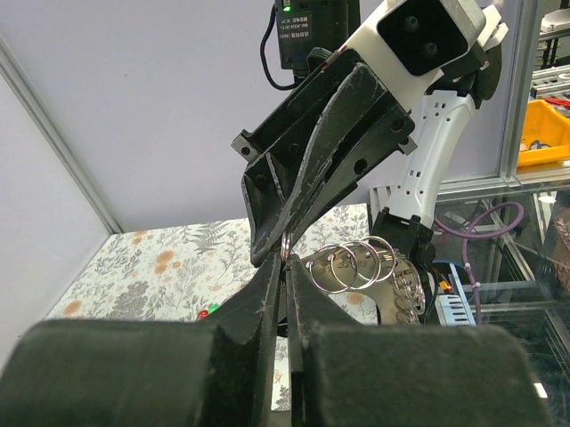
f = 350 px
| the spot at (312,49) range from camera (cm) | 25.6 |
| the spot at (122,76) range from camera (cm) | 74.3 |
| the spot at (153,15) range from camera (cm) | 66.3 |
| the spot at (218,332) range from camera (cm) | 3.8 |
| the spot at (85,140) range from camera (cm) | 85.0 |
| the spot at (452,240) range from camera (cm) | 64.3 |
